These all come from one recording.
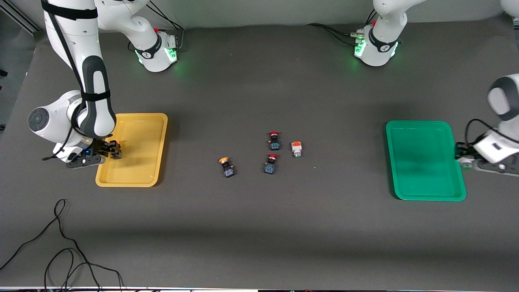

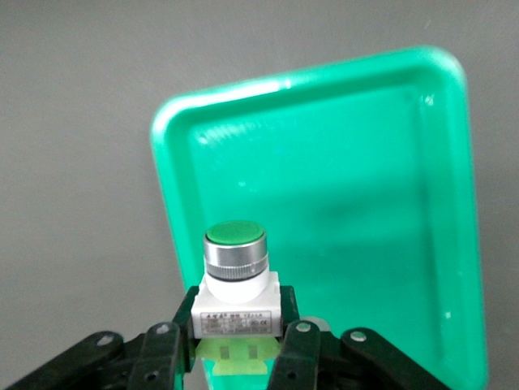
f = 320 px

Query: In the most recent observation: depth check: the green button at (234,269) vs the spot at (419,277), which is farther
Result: spot at (419,277)
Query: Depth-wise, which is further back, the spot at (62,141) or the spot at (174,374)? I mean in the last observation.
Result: spot at (62,141)
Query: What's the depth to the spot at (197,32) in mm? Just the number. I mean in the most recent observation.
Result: 281
